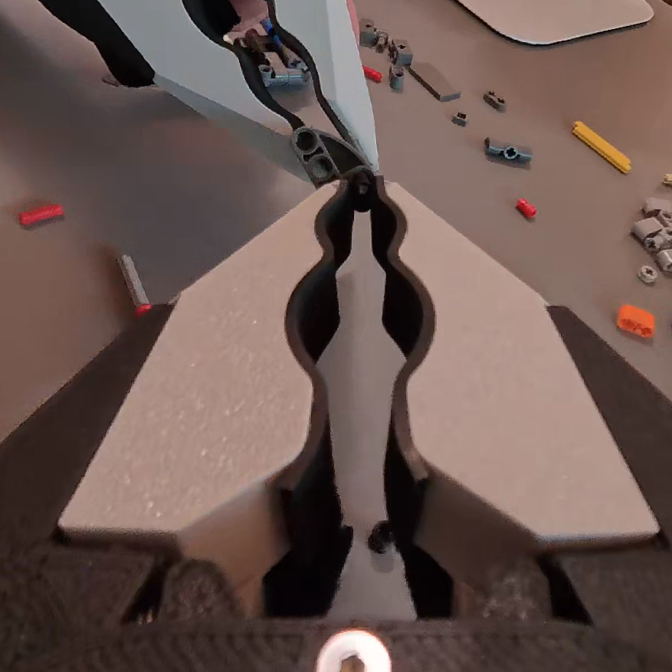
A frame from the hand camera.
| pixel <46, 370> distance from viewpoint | 21 cm |
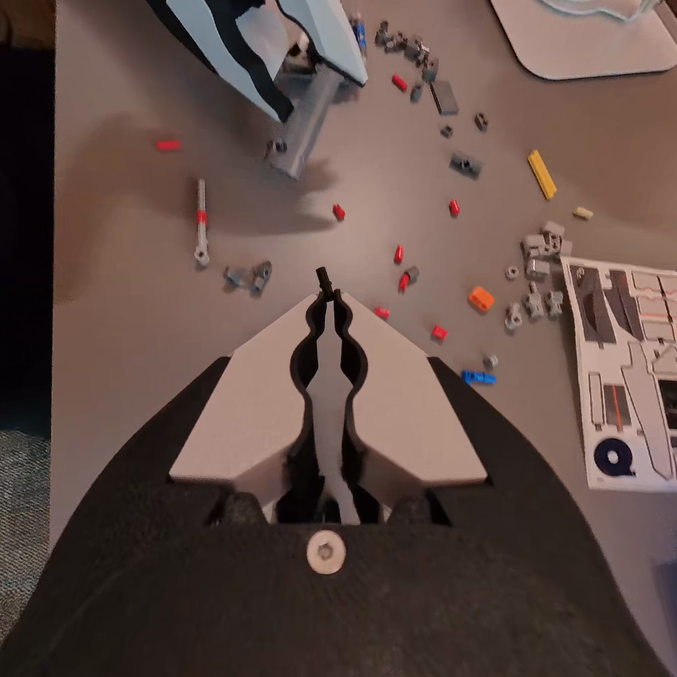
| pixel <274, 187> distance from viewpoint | 23 cm |
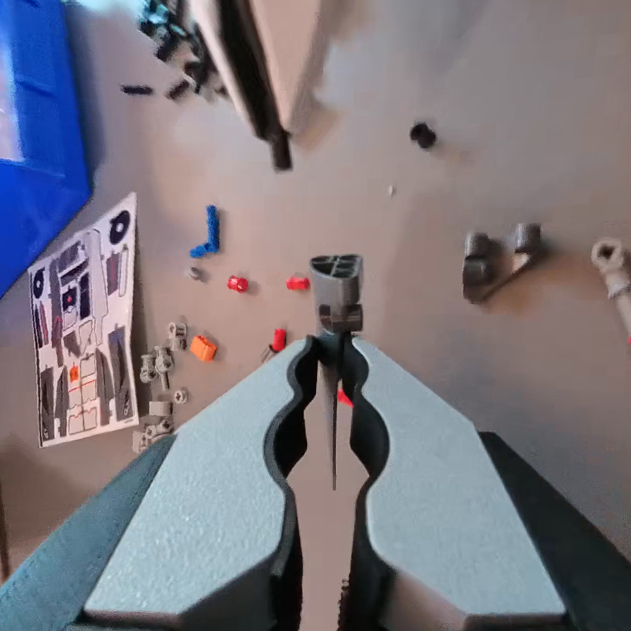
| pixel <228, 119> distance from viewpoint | 28 cm |
